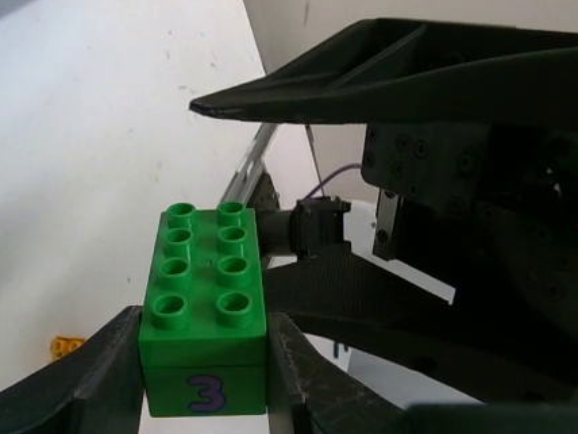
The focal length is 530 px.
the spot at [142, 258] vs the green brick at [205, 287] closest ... the green brick at [205, 287]
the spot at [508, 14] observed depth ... 78 centimeters
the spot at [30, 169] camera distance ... 37 centimeters
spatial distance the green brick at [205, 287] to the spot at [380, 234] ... 11 centimeters
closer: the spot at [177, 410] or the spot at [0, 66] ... the spot at [177, 410]
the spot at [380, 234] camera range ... 23 centimeters
